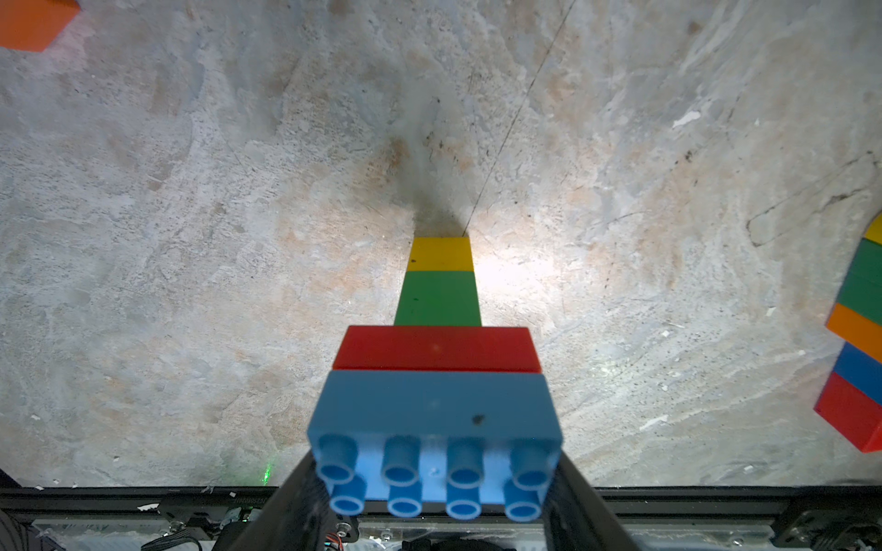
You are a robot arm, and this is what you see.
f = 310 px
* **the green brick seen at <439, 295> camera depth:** 13 cm
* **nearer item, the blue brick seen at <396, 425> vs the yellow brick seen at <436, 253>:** the blue brick
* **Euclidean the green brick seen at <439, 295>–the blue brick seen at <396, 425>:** 6 cm
